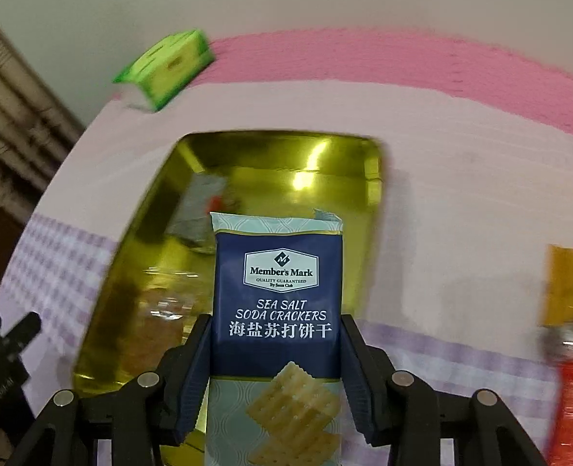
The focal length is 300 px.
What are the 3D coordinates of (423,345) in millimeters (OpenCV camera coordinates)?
(88, 70, 167)

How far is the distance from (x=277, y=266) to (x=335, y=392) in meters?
0.055

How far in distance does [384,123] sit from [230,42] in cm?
33.4

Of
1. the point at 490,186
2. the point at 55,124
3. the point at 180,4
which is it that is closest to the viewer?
the point at 490,186

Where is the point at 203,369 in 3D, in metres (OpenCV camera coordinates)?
(-0.029, 0.047, 0.094)

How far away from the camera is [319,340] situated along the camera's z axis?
0.109m

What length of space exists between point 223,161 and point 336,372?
221 mm

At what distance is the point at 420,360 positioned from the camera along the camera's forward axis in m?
0.163

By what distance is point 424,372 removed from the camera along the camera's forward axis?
158 mm

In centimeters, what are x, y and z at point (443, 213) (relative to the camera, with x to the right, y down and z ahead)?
(12.0, -1.6, 20.6)

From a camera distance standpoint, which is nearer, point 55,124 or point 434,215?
point 434,215

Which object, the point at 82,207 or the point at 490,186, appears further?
the point at 82,207

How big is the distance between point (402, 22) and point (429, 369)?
0.426 metres

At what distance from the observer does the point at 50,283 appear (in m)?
0.276

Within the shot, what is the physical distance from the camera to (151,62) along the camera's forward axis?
341 mm

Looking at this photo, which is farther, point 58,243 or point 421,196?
point 58,243

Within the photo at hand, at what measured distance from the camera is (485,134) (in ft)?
0.753

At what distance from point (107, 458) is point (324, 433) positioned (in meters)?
0.214

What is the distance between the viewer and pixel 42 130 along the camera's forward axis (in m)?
0.716

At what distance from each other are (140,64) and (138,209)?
0.283 meters

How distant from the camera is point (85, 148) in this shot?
1.315 ft

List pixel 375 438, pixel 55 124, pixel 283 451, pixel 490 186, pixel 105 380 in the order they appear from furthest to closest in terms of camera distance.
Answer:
pixel 55 124, pixel 490 186, pixel 105 380, pixel 283 451, pixel 375 438

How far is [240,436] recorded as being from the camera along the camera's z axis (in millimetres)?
95
